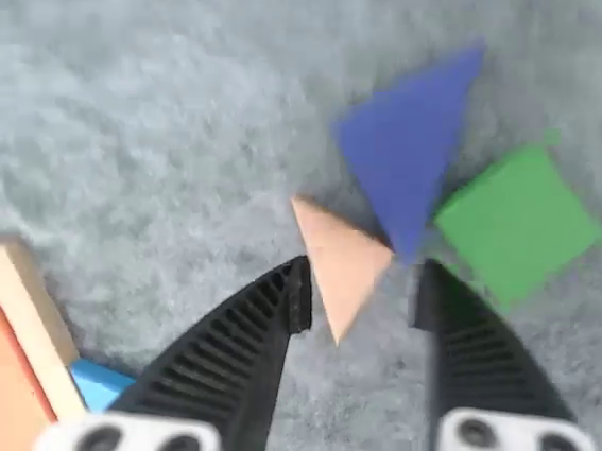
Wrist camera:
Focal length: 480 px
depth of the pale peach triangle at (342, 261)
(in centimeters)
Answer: 14.9 centimeters
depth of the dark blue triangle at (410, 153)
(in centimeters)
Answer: 14.1 centimeters
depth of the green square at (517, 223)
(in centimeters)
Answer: 13.9 centimeters
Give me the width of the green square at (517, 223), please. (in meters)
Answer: 0.036 meters
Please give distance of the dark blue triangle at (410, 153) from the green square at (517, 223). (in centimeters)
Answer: 3.7 centimeters
